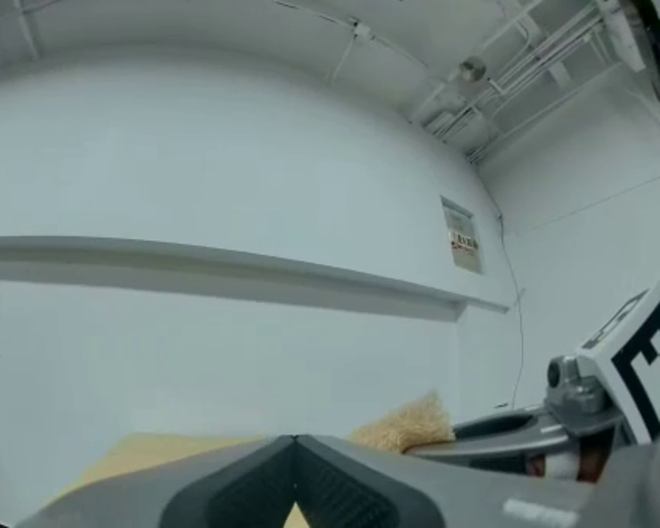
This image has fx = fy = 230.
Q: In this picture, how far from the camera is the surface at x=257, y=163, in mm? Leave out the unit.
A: 1020
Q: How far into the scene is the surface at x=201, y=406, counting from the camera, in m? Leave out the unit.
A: 0.70
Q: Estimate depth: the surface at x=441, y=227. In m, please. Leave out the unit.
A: 1.49
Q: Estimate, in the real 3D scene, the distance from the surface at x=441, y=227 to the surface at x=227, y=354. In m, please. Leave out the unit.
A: 1.43
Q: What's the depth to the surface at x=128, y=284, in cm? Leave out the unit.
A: 72
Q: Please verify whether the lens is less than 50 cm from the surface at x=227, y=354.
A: no
